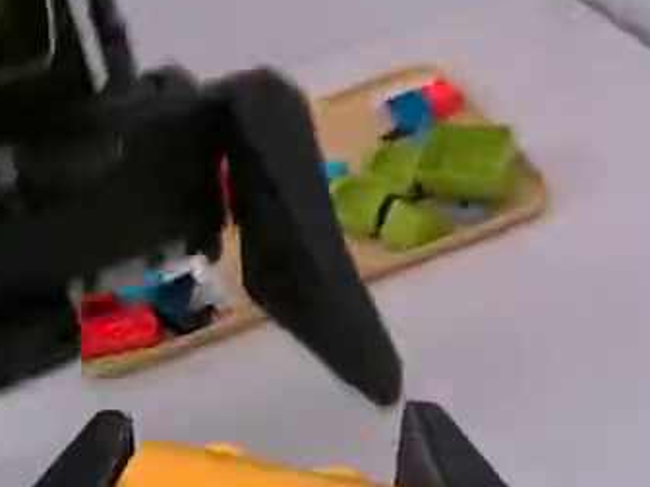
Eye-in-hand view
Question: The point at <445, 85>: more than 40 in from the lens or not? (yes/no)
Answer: No

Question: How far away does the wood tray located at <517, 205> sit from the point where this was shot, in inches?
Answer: Maybe 22.6 in.

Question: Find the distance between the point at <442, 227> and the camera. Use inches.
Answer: Around 22.3 in.

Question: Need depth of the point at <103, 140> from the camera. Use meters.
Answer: Its depth is about 0.174 m.

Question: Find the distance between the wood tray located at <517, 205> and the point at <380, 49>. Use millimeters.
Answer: ~339 mm

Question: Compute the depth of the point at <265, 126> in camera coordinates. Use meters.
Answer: Depth: 0.183 m.

